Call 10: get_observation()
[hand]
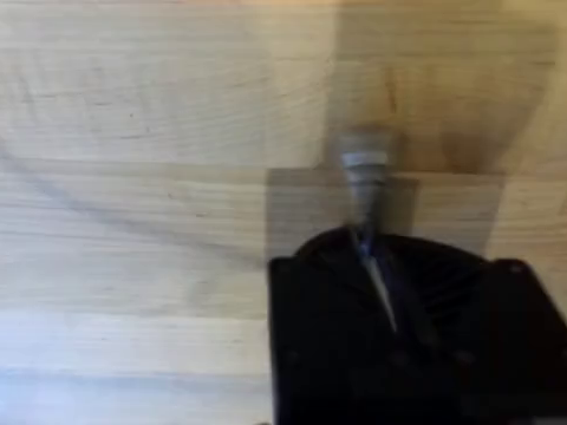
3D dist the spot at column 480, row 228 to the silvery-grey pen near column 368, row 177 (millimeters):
62
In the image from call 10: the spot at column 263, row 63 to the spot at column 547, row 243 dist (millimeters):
158
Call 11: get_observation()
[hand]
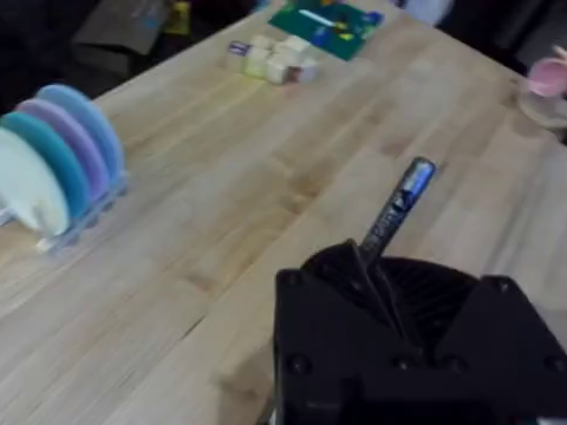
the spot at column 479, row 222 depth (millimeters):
559
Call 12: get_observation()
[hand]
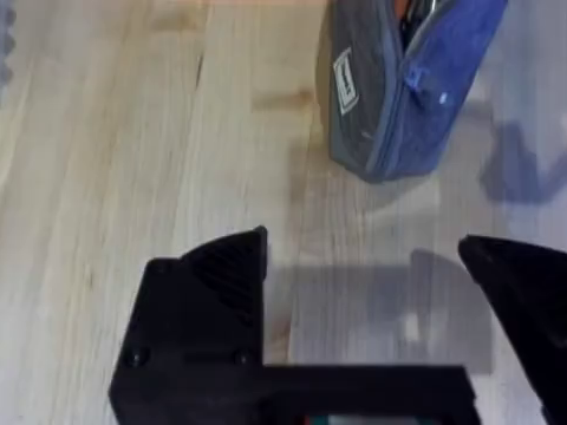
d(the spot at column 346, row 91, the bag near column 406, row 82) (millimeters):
51
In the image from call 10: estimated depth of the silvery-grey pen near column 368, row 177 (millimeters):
192
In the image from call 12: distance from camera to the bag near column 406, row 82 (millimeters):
240
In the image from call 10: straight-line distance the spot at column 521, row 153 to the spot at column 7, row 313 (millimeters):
266
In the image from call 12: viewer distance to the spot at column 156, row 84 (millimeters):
335
